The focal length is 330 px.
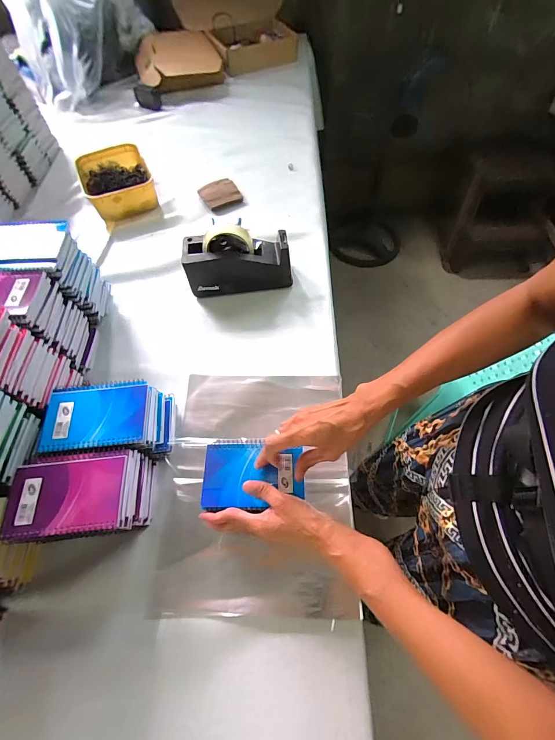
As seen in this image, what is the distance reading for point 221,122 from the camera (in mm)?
1044

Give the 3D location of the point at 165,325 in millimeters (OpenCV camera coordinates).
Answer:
(-225, -90, 656)

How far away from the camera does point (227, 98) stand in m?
1.140

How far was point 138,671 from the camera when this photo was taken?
1.234 ft

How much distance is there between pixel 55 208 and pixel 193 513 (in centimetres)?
84.7

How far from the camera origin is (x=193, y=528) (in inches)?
17.82

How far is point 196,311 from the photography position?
655 mm

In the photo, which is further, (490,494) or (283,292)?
(283,292)

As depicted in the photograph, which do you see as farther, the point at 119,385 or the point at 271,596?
the point at 119,385

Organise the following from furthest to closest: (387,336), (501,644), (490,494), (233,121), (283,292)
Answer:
(387,336), (233,121), (283,292), (501,644), (490,494)

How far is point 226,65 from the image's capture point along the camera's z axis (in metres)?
1.165

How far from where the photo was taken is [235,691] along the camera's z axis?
0.370m

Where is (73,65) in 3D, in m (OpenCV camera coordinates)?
(-0.659, -0.984, 1.054)

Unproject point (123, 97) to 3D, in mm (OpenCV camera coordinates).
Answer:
(-553, -980, 1174)

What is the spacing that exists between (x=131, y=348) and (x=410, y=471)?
543 millimetres

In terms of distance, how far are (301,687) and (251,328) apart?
0.517 metres

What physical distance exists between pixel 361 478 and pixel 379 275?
143.9cm

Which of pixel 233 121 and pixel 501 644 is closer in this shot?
pixel 501 644

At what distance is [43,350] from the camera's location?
1.563 feet

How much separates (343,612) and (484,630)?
0.150 metres

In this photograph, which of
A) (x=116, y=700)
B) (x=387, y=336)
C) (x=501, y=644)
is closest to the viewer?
(x=501, y=644)

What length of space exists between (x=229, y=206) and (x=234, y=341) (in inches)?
16.00

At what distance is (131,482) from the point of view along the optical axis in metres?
0.406
